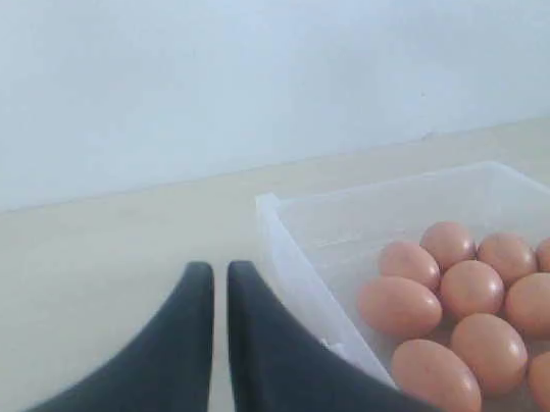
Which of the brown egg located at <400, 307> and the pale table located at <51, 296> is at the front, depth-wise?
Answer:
brown egg
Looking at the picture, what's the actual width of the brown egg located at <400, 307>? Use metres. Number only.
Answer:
0.055
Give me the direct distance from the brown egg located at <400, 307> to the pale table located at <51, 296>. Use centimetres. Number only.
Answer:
29.4
